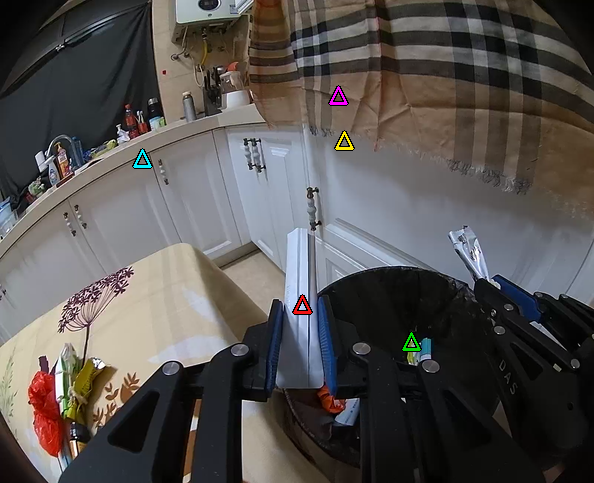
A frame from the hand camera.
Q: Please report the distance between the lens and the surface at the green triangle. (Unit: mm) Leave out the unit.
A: 325
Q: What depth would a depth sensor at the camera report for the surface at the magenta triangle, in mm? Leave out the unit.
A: 285
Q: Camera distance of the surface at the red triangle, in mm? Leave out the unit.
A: 120
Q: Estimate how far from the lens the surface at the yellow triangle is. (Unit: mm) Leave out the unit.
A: 401
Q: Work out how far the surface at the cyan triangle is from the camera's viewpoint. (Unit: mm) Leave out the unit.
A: 729
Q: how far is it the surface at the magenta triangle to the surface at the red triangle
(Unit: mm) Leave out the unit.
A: 315
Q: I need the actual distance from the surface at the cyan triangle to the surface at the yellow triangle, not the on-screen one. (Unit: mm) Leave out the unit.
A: 833
